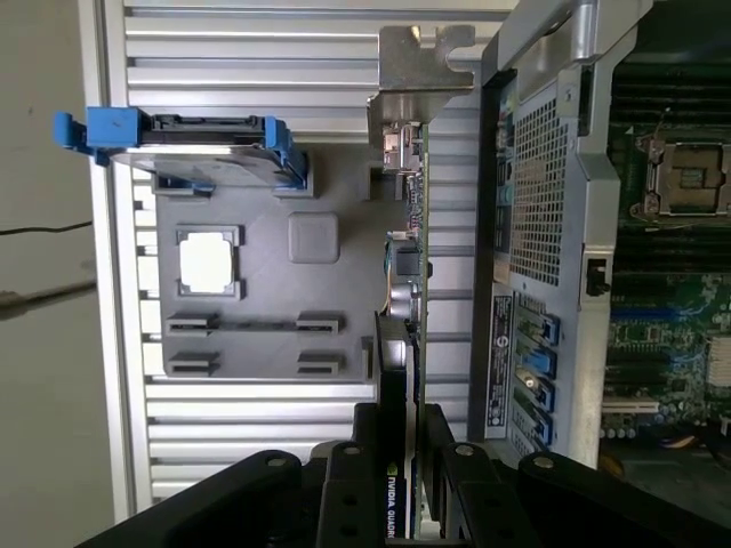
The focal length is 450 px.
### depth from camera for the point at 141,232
approx. 39.1 cm

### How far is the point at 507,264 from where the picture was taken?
approx. 34.6 cm

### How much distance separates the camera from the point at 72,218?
approx. 121.8 cm

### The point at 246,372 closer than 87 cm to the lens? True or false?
true

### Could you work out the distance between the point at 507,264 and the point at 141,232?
approx. 30.9 cm

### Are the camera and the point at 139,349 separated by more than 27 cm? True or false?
true

